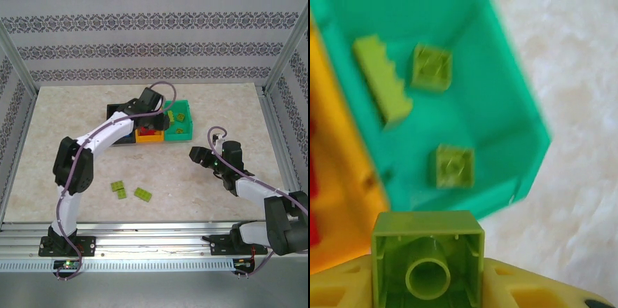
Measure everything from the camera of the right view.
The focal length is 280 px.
How far forward until the jaws are level with the green bin seen at <500, 126>? (Unit: centimeters) Answer in JSON.
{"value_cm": 13.8}
What move in the plane perpendicular to the gripper's axis makes the tool tip face the long lime brick seen at <382, 77> head-on? (Unit: centimeters) Answer in JSON. Positive means left and down.
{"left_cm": 3.3, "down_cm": -4.4}
The orange bin seen at <340, 140>: how far in front of the fingers, along the direction the hand points? (Unit: centimeters) Answer in JSON.
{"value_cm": 6.6}
